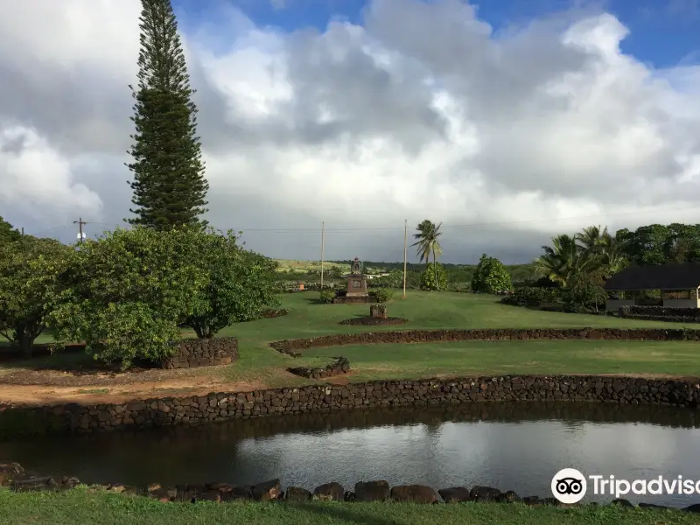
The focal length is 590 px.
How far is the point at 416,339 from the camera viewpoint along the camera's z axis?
27992 mm

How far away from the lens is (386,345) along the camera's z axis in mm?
26597

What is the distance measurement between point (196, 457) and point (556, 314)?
31.6 meters

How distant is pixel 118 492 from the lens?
7780mm

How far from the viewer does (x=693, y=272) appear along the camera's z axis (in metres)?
40.8

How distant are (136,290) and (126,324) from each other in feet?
4.43

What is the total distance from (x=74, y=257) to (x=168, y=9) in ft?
76.7

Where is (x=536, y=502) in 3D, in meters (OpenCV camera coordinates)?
(2.24, 2.88, 7.08)

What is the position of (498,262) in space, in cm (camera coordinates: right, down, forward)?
(1444, 5, 5764)

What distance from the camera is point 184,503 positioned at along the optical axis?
7.08 m

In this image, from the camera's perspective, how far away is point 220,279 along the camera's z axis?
815 inches

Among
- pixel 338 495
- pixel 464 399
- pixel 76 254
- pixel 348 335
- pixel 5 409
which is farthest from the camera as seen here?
pixel 348 335

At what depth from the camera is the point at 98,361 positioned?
777 inches

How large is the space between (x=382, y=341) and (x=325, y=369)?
1025 centimetres

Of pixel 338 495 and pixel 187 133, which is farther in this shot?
pixel 187 133

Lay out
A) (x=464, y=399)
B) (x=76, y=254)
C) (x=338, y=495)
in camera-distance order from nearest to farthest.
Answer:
(x=338, y=495) → (x=464, y=399) → (x=76, y=254)

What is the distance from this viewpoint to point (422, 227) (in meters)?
67.9

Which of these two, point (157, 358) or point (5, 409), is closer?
point (5, 409)

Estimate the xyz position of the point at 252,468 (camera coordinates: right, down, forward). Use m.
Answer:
(-1.76, 3.71, 10.69)

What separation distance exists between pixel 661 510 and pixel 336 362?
12864 millimetres

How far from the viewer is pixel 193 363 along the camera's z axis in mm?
18834

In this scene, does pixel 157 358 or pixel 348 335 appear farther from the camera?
pixel 348 335

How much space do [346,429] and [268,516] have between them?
746 cm
